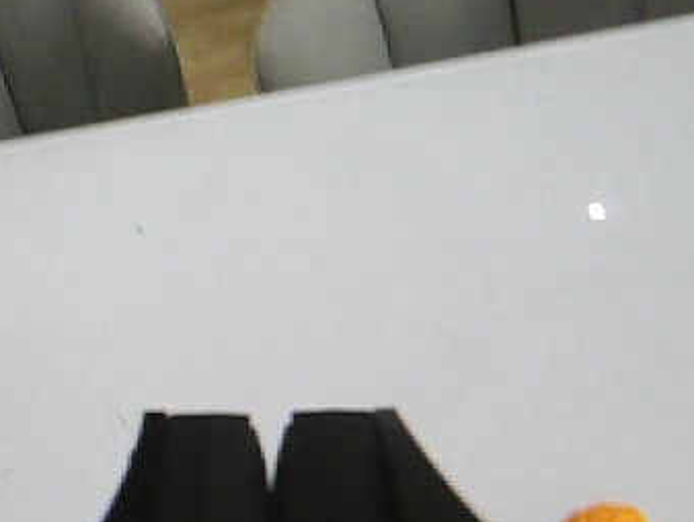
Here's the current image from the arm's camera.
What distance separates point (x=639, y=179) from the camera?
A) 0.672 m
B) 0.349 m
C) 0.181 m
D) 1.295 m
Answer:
A) 0.672 m
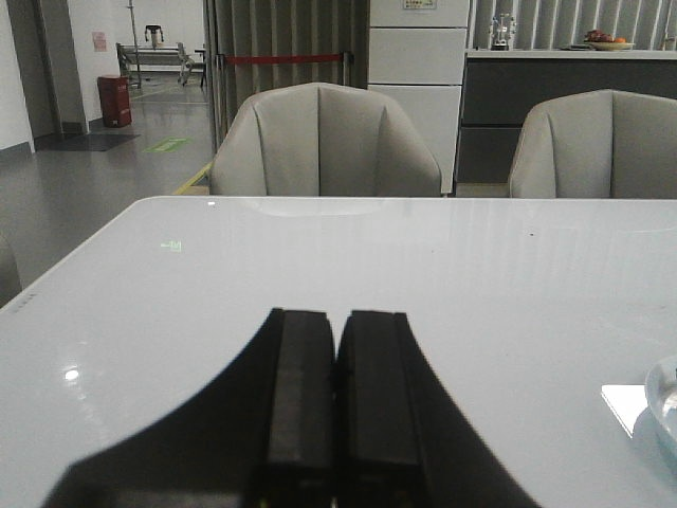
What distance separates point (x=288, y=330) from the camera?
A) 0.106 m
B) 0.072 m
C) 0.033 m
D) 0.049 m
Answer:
A) 0.106 m
